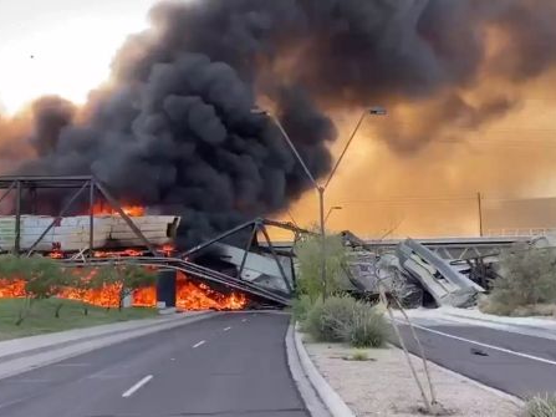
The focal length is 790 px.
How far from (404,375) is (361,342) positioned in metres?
7.18

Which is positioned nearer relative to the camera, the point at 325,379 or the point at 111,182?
the point at 325,379

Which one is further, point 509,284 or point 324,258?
point 509,284

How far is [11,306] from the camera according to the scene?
129 feet

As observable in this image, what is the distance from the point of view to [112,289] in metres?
54.9

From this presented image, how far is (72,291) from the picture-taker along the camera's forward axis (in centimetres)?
4823

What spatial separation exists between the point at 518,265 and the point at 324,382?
32.8 meters

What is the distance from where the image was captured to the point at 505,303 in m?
43.3

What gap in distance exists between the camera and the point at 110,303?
5638cm

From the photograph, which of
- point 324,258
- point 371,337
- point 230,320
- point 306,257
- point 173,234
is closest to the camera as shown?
point 371,337

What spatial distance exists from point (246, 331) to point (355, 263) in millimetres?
23058

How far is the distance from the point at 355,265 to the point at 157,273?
828 inches

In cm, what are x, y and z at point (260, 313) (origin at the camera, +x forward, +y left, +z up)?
(6755, 148, -892)

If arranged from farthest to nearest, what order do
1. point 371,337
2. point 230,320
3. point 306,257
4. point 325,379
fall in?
point 230,320 → point 306,257 → point 371,337 → point 325,379

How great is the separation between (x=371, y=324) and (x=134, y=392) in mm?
9345

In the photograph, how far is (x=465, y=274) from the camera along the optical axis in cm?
6972

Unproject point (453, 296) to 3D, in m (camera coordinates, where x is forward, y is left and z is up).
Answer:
(58.51, -13.09, -6.60)

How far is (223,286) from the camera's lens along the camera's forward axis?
259ft

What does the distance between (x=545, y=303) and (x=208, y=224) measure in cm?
4271

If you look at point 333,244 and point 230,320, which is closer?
point 333,244

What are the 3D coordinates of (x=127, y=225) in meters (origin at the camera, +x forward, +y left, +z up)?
(78.82, 14.89, -1.73)

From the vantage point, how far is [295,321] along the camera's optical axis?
38496 millimetres

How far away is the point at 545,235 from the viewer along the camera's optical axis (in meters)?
71.2
